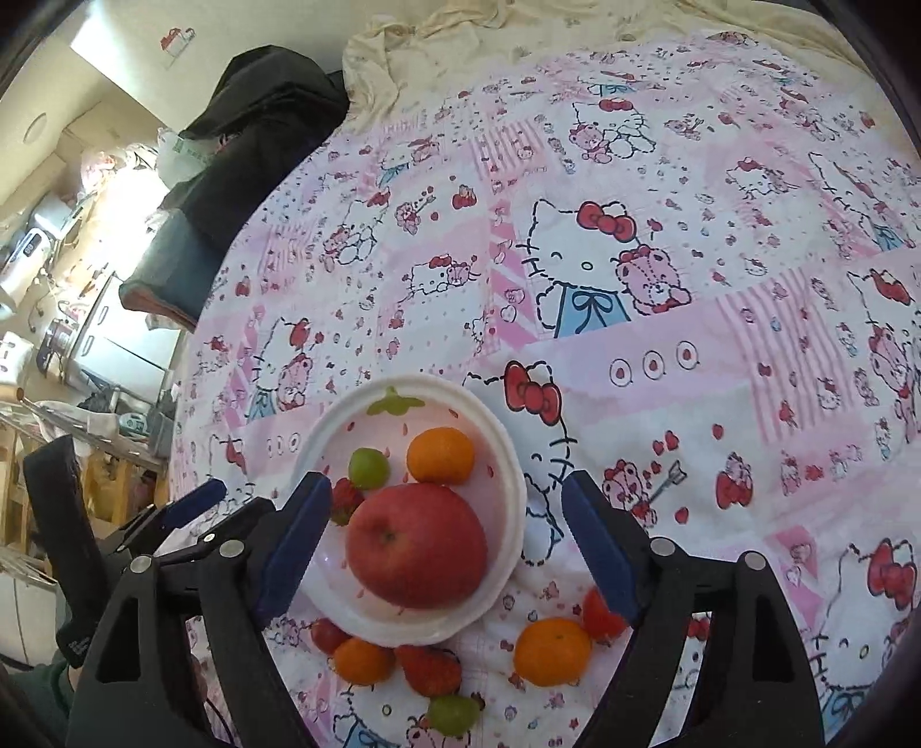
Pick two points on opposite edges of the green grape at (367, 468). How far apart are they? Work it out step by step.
Real span ≈ 3.1 cm
Endpoints: (348, 468), (389, 468)
Apparent span = 389 - 348 = 41 px
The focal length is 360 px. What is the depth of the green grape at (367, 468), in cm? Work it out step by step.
Depth = focal length * real span / apparent span = 360 * 3.1 / 41 = 27.2 cm
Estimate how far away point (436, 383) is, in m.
0.25
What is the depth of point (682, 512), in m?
0.16
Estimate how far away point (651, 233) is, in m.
0.22
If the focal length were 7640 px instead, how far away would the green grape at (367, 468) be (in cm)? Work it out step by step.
Depth = focal length * real span / apparent span = 7640 * 3.1 / 41 = 577.7 cm
